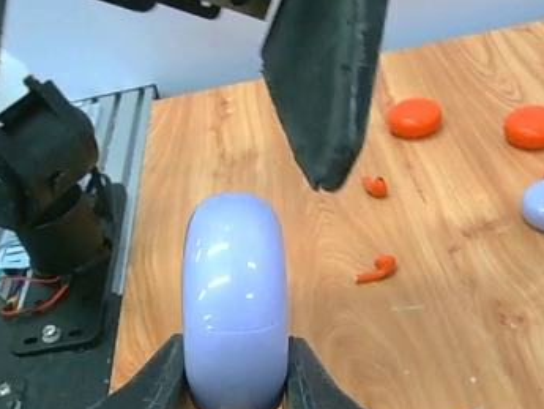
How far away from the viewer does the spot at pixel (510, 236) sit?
I'd estimate 0.456 m.
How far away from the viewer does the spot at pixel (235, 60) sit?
I'd estimate 0.753 m.
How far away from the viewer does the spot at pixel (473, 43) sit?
I'd estimate 0.700 m.
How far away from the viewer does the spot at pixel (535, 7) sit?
I'd estimate 0.732 m.
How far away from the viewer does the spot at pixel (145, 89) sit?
I'd estimate 0.760 m.
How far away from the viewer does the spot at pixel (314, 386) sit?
I'd estimate 0.107 m.
